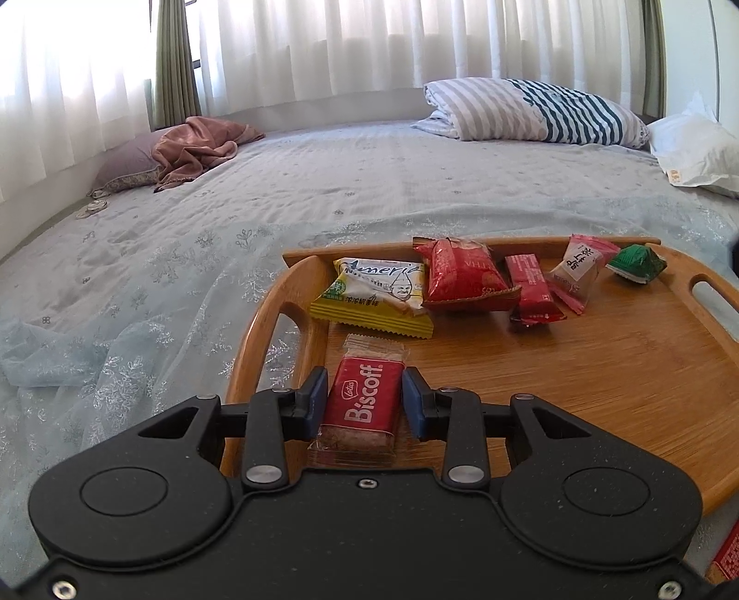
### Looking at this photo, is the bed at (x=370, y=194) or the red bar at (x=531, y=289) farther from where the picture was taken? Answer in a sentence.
Between the bed at (x=370, y=194) and the red bar at (x=531, y=289), the object deeper in the scene is the bed.

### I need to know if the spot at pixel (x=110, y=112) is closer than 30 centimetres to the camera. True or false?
false

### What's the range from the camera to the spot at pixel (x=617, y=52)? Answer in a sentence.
The spot at pixel (x=617, y=52) has a depth from the camera of 104.0 centimetres.

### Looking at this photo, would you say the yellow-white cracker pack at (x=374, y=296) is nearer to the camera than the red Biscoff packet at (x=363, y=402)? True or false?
false

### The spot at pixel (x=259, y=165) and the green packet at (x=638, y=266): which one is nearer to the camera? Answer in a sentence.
Between the spot at pixel (x=259, y=165) and the green packet at (x=638, y=266), the one that comes first in depth is the green packet at (x=638, y=266).

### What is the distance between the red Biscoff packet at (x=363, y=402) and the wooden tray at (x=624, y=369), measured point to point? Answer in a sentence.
The vector from the red Biscoff packet at (x=363, y=402) to the wooden tray at (x=624, y=369) has a length of 15.6 centimetres.

